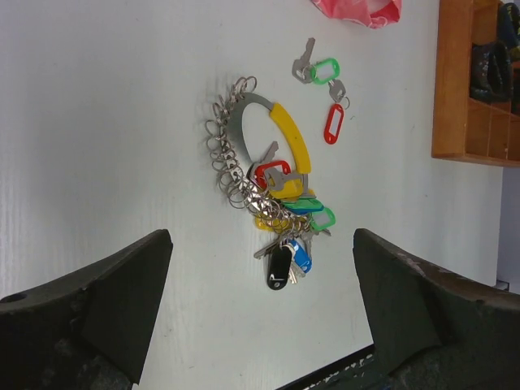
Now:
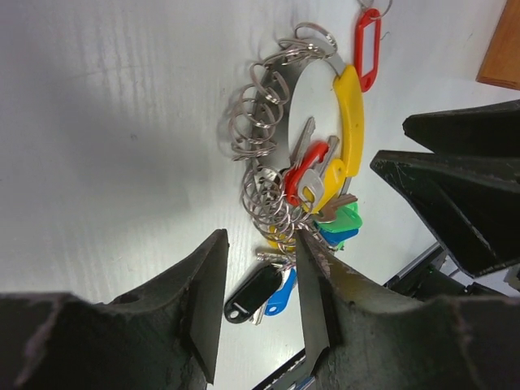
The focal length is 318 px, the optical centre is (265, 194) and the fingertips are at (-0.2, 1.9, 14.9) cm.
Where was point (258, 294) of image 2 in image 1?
[282, 267]
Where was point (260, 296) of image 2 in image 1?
[284, 268]
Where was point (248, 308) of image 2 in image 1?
[281, 277]
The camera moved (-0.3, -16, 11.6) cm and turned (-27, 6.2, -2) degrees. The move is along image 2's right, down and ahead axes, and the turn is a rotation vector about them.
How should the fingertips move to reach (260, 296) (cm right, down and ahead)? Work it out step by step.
Same point in image 1: (284, 268)
Lens distortion: small
With the camera's turn undone = (284, 268) rotated by (27, -6.2, 2) degrees = (249, 115)
Disparity in y = 115 − 296 = -181 px
Pixels from centre = 115 − 194 = -79 px
Depth = (focal length × move down − pixels from centre × move ahead) / disparity = (318 × (-16) − (-79) × 11.6) / (-181) = (-5088 − (-916.4)) / (-181) = -4171.6 / (-181) = 23.0 cm
Right of the camera = (x − centre x) × depth / focal length = (260 − 265) × 23.0 / 318 = -0.4 cm
Down from the camera = (y − centre y) × depth / focal length = (296 − 194) × 23.0 / 318 = 7.4 cm
From the fingertips = (right, down, depth) − fingertips = (-0.4, 7.4, 23.0) − (-0.2, 1.9, 14.9) = (-0.2, 5.5, 8.1) cm
Would closing now pinch that exact spot? no
